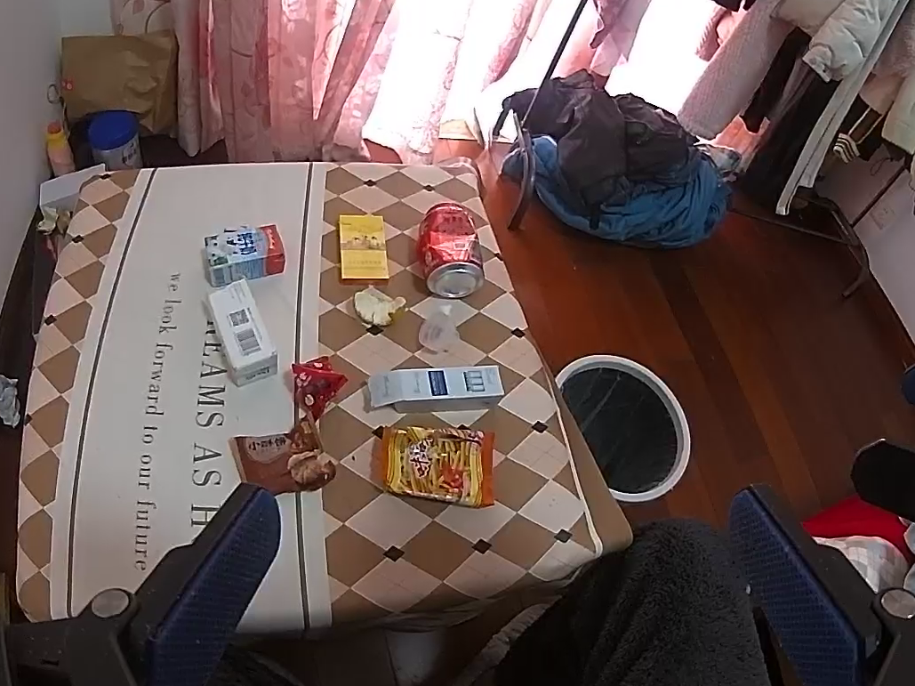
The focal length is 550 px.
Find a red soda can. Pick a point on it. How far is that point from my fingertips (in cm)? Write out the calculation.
Where the fingertips would meet: pixel (500, 469), depth ≈ 13.1 cm
Red soda can: pixel (450, 256), depth ≈ 59.3 cm
Ahead = object depth - fingertip depth = 59.3 - 13.1 = 46.2 cm
Right of the fingertips ≈ -5.6 cm
Down from the fingertips ≈ -11.2 cm
Total distance = √(ahead² + right² + down²) = √(46.2² + (-5.6)² + (-11.2)²) = 47.9 cm
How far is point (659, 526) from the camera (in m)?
0.523
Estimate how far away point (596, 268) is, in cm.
138.5
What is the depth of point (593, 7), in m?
1.127
